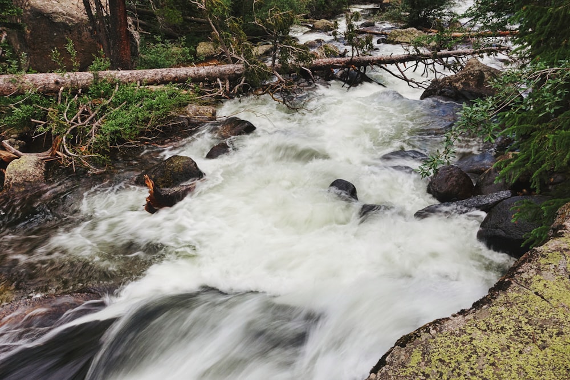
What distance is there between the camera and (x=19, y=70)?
7727mm

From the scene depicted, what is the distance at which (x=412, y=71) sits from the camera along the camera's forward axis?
34.3 ft

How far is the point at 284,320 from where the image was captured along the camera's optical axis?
3.36 metres

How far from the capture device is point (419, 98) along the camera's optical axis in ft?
31.5

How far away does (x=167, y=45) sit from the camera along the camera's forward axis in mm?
10328

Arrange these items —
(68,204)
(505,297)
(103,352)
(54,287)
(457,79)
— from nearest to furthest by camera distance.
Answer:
(505,297) < (103,352) < (54,287) < (68,204) < (457,79)

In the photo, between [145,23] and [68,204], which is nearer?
[68,204]

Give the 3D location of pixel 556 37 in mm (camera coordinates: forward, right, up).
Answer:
(2758, 2437, 1365)

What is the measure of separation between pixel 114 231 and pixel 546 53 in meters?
5.67

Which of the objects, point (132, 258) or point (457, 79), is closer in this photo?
point (132, 258)

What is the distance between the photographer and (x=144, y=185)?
5754mm

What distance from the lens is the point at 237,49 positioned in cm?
864

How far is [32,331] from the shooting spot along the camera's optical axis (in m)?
3.17

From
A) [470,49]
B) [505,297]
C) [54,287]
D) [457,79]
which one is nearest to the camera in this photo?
[505,297]

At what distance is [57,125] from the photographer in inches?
236

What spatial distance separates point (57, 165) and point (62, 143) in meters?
0.44

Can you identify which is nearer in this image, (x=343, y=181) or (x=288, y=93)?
(x=343, y=181)

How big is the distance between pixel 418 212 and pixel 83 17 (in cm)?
1059

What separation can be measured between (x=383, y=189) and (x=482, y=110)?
298cm

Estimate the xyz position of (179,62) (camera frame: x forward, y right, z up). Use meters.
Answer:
(10.82, -3.70, 4.47)

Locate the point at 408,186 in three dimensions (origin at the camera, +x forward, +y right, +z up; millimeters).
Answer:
(5504, 2210, 61)

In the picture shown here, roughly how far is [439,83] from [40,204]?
10272 mm

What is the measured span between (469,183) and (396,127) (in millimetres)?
3260
